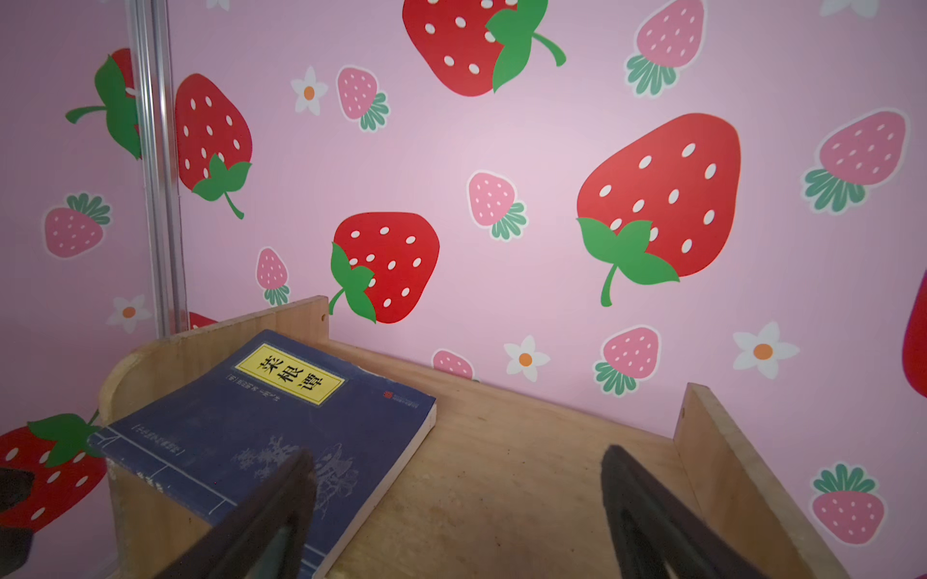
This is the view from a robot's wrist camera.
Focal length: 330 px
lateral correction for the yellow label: left
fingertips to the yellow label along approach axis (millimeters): 151
